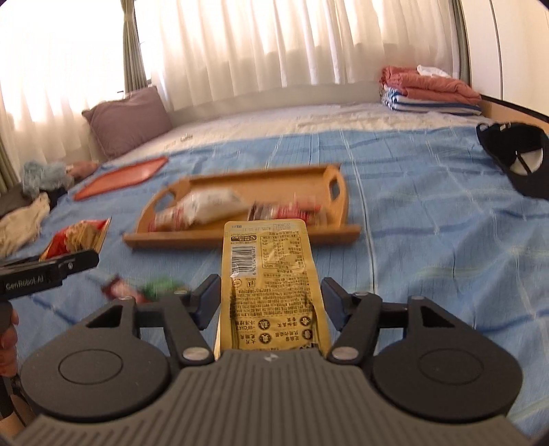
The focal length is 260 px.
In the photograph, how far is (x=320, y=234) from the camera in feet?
1.09

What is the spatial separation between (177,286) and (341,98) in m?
1.61

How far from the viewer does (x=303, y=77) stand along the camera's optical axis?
147.4 centimetres

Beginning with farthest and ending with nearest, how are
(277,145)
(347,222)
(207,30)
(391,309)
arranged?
1. (207,30)
2. (277,145)
3. (347,222)
4. (391,309)

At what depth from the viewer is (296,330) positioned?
4.27 inches

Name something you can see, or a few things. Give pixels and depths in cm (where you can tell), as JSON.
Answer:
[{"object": "white packet", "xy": [209, 206], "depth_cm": 40.7}, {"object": "wooden tray", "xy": [209, 236], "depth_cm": 36.0}, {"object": "flat yellow pouch", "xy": [268, 268]}]

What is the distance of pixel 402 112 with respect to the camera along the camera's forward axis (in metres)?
1.12

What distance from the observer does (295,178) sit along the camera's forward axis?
535mm

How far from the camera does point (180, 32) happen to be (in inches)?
54.60

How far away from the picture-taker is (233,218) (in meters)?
0.43

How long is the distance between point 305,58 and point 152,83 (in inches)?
46.16

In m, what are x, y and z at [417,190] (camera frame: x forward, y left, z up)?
(0.424, -0.271, 0.055)

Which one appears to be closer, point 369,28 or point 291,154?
point 291,154

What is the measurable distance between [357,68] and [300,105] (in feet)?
1.52

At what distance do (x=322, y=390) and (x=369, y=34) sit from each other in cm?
182.6

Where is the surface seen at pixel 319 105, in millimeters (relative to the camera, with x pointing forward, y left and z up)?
(1541, -311, 747)

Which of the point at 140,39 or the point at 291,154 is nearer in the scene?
the point at 291,154

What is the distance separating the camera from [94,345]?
5.0 cm
